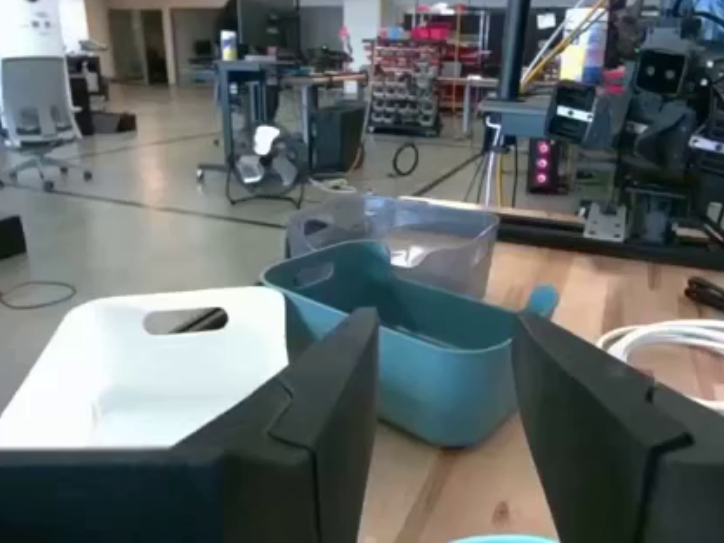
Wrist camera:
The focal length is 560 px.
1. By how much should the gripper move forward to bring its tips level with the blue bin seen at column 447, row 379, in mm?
204
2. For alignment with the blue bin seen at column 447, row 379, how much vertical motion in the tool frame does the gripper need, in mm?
down by 149
